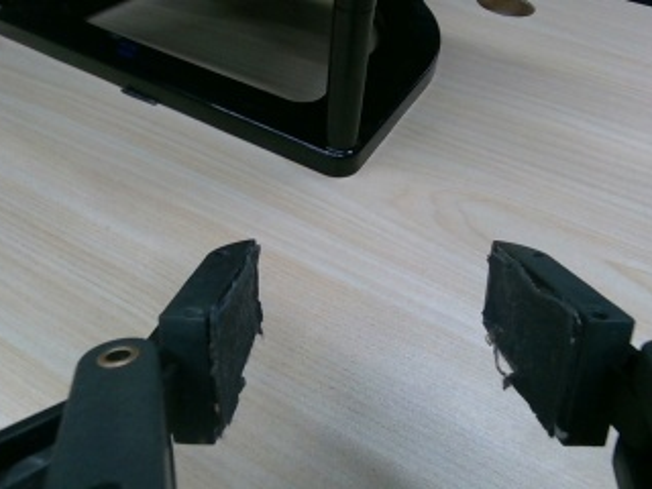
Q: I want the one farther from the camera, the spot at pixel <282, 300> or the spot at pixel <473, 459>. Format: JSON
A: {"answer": "spot at pixel <282, 300>"}
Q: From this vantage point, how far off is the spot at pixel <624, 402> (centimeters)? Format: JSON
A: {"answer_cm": 6.8}
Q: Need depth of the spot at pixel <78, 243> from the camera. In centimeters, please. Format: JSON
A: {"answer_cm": 18.3}
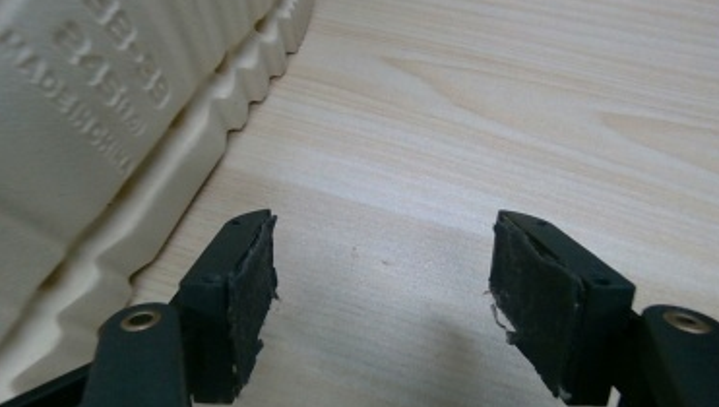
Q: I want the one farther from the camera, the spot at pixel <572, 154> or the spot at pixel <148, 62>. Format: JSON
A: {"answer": "spot at pixel <572, 154>"}
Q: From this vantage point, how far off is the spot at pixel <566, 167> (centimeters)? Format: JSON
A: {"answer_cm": 15.2}
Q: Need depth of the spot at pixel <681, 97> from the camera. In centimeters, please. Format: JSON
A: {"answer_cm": 17.3}
